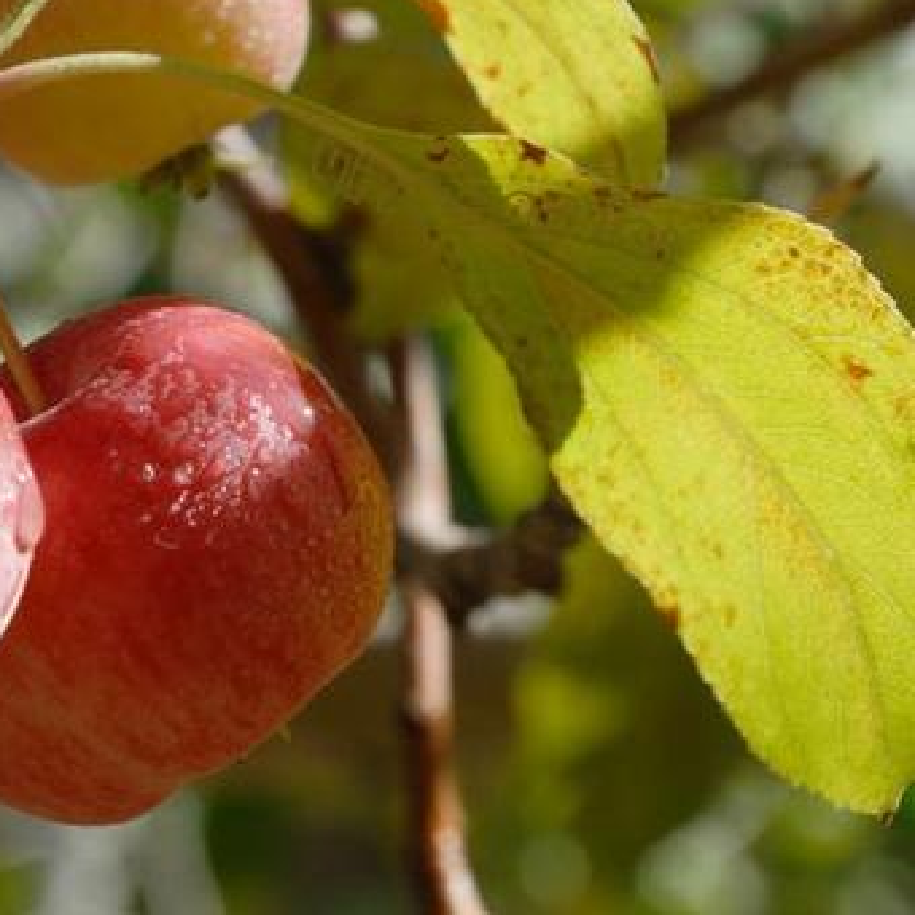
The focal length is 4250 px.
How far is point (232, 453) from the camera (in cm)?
31.0
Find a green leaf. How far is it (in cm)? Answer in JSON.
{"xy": [480, 9], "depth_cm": 35.1}
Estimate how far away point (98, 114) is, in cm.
35.3
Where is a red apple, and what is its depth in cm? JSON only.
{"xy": [170, 563], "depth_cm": 30.5}
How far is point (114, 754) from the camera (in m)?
0.31
